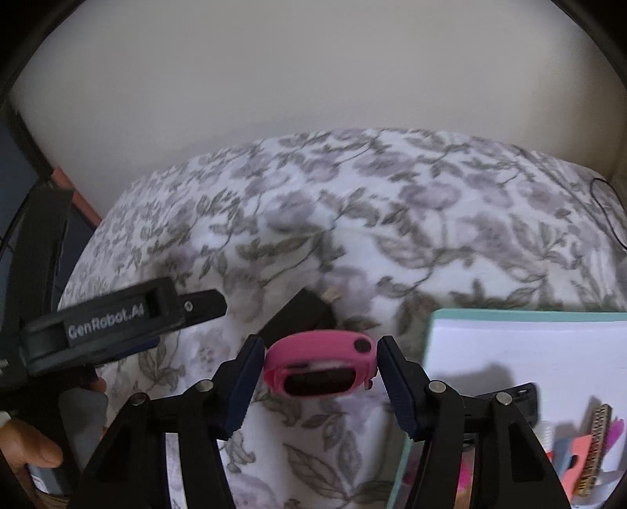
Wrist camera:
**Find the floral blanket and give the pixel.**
392,219

